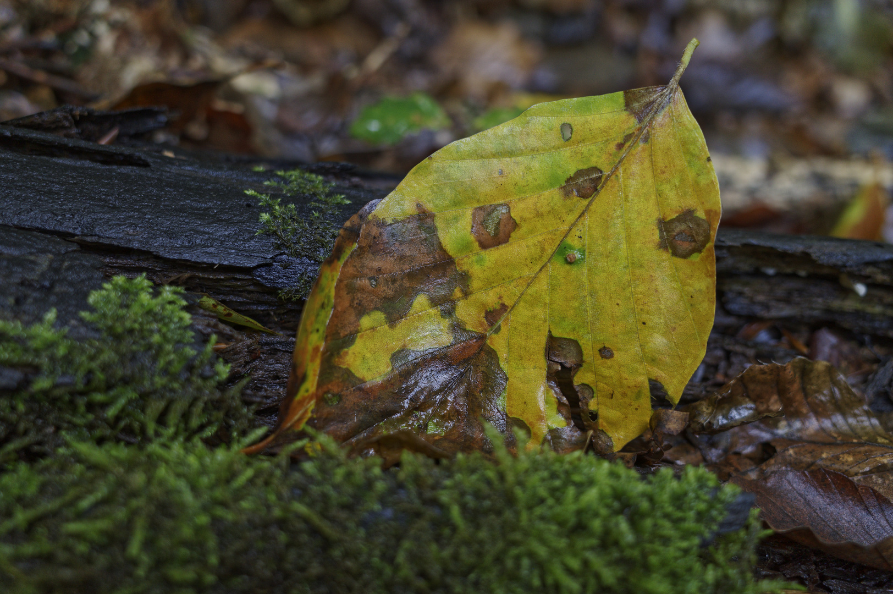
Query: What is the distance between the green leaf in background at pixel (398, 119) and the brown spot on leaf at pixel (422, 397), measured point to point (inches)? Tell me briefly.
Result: ~5.5 inches
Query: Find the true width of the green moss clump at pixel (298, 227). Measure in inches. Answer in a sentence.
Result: I'd put it at 0.8 inches.
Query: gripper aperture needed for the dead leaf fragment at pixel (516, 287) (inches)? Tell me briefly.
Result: 2.0 inches, roughly.
